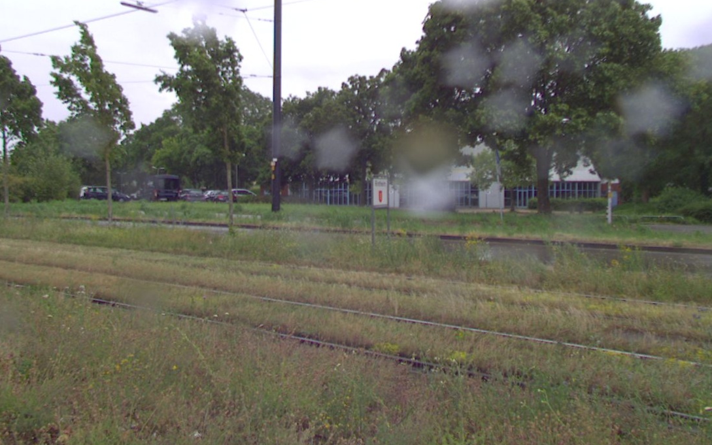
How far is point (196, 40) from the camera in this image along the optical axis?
55.5 feet

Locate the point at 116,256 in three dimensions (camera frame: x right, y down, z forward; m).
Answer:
(-5.26, 0.72, 14.02)

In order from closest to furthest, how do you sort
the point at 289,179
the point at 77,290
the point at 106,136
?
1. the point at 77,290
2. the point at 106,136
3. the point at 289,179

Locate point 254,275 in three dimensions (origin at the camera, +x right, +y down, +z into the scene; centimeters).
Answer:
(-170, 85, 1076)

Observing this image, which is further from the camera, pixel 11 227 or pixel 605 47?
pixel 605 47

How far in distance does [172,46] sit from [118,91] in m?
4.99

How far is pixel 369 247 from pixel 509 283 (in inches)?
174

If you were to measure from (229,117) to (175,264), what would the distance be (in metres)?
6.50

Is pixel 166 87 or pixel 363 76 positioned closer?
pixel 166 87

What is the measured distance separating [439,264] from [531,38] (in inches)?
699

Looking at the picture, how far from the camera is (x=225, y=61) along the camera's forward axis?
17150 mm

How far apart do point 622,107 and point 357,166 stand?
26.1 meters

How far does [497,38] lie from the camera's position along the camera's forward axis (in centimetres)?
2921

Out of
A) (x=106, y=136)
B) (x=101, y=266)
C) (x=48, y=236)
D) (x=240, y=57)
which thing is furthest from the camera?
(x=106, y=136)

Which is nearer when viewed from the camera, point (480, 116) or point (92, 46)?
point (92, 46)

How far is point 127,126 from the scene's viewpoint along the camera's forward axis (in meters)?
20.7

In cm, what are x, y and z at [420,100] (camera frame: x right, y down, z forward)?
(326, -612, 3357)

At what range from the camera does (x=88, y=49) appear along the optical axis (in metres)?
19.9

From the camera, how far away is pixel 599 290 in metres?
9.72

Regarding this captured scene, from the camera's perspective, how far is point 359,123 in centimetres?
4426

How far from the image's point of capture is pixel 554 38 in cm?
2696

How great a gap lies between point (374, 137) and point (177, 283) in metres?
35.1

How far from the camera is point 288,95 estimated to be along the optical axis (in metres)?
52.6
